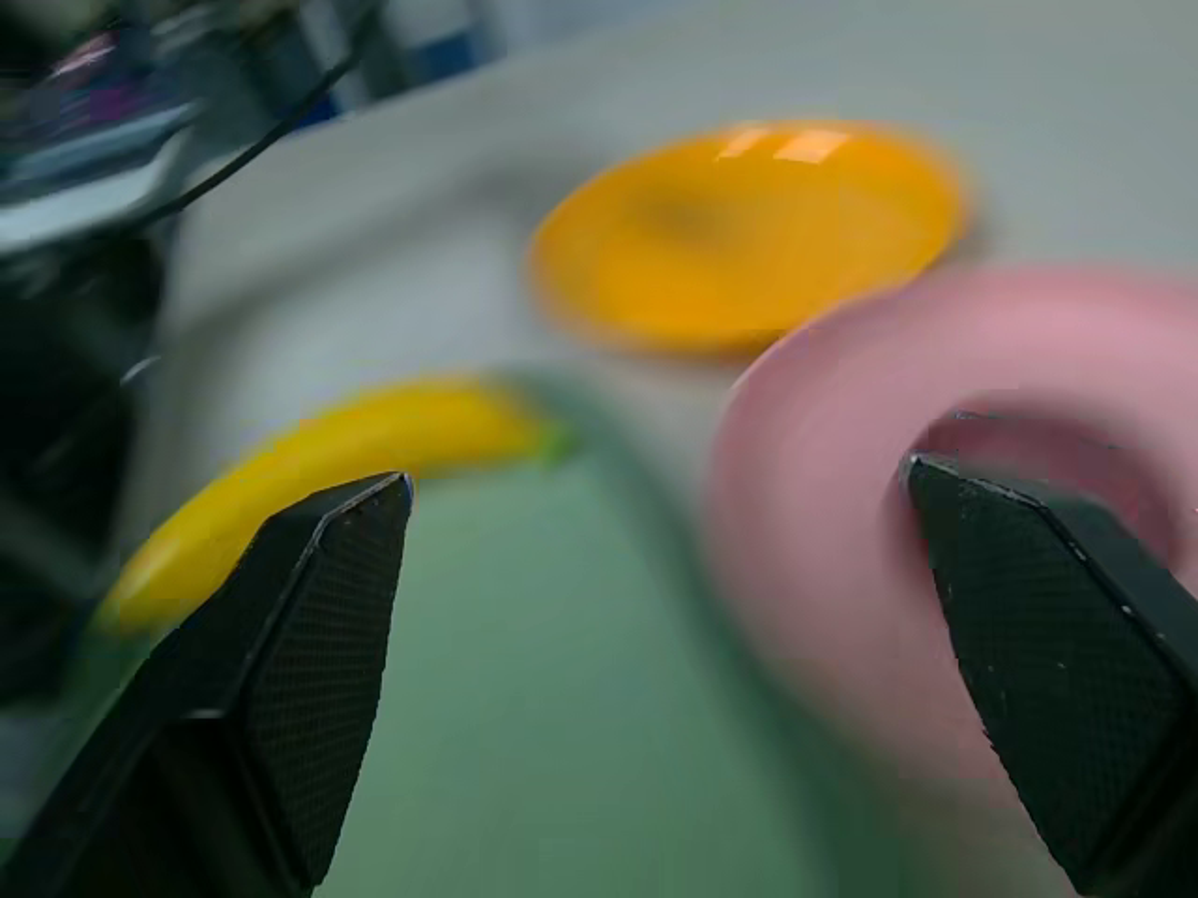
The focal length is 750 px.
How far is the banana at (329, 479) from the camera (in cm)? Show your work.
Physical span ≈ 14.8 cm
Opposite edges: (118, 577), (514, 395)
Span in pixels = √((514 - 118)² + (577 - 395)²) = 436 px
Distance from the camera = focal length · physical span / span in pixels = 750 · 14.8 / 436 = 25.5 cm
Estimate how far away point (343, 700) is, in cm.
7.5
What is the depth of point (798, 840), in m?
0.169
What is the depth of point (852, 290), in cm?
31.6
